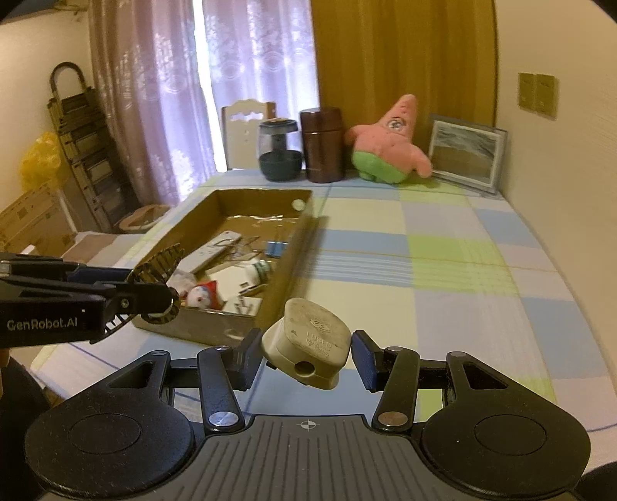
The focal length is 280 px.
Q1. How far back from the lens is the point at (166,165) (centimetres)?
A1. approx. 180.3 centimetres

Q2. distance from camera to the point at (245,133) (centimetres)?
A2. approx. 137.7 centimetres

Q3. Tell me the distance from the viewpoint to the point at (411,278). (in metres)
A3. approx. 0.402 metres

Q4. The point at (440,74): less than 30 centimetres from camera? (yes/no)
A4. no

